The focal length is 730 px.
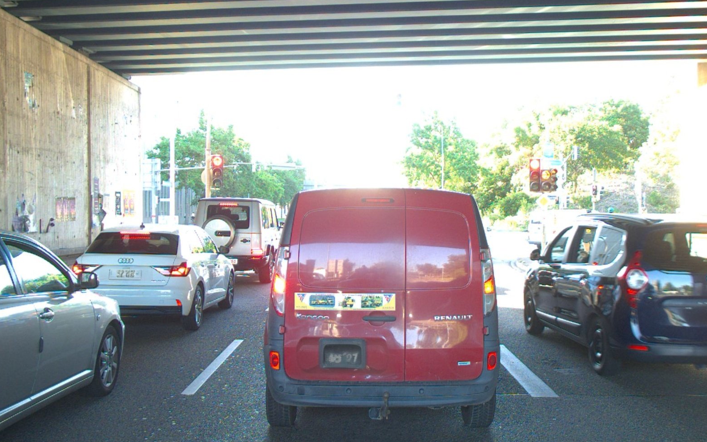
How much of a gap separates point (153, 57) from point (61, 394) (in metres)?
13.7

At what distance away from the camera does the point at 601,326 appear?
24.8 feet

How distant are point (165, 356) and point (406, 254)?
4362 millimetres

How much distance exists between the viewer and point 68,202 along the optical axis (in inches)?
608

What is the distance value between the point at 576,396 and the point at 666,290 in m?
1.25

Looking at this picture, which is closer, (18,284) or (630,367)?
(18,284)

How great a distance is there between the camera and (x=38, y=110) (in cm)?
1404

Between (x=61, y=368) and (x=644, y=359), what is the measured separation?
4945mm

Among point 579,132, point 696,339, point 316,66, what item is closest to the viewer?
point 696,339

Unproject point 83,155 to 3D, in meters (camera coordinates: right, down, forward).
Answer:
(-5.90, -1.35, 16.22)

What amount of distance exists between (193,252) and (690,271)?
21.7 feet

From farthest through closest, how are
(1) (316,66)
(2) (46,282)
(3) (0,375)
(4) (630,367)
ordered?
1. (1) (316,66)
2. (4) (630,367)
3. (2) (46,282)
4. (3) (0,375)

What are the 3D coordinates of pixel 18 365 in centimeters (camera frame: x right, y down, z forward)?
(-208, 86, 461)

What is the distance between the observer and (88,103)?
1668 cm

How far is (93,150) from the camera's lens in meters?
16.8

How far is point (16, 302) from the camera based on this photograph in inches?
190

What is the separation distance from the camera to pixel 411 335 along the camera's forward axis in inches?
197

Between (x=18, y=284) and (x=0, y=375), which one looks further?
(x=18, y=284)

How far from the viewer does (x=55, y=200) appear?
14.8 metres

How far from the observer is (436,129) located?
73608 millimetres

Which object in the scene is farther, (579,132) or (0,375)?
(579,132)

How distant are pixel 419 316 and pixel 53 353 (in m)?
2.57

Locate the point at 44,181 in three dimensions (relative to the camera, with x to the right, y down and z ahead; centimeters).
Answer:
(-593, -73, 1428)
